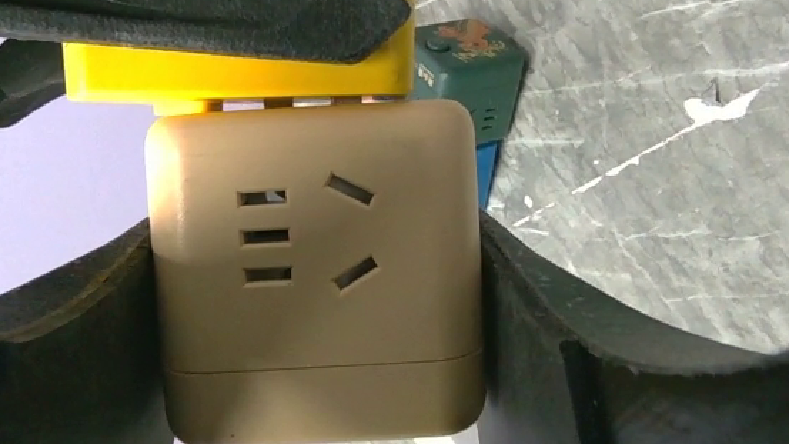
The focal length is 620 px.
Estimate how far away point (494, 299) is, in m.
0.110
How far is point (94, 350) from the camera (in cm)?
8.7
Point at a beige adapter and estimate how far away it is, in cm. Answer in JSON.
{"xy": [314, 209], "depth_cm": 10.0}
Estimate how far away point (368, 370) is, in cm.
10.2
